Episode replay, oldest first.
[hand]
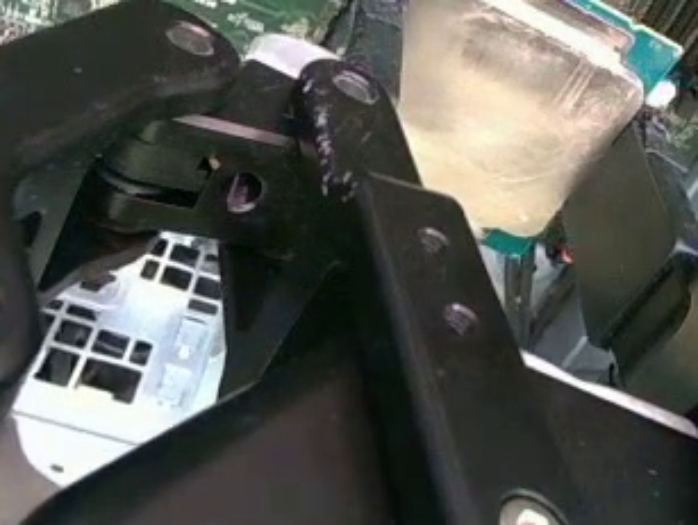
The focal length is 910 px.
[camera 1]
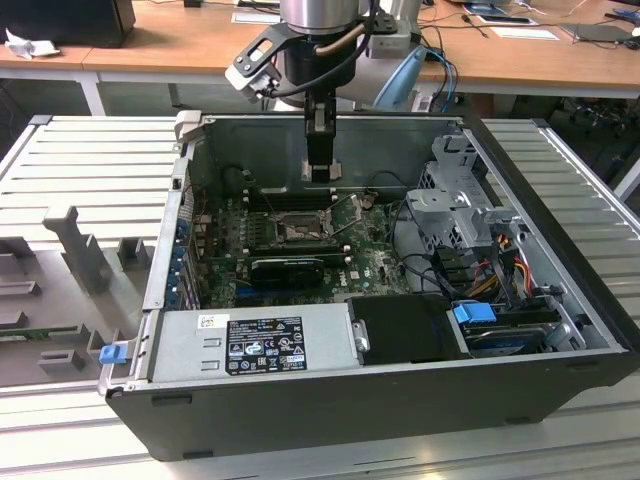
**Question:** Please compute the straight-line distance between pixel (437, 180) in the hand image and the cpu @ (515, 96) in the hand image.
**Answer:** 0.8 in

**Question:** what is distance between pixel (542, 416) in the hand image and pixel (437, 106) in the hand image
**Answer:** 3.1 in

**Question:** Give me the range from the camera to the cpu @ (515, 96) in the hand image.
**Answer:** 5.6 in

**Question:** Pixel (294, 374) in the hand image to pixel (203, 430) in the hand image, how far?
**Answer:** 0.4 in

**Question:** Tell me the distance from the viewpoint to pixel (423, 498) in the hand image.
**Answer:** 2.6 in

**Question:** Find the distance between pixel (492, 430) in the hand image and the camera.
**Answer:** 2.8 in

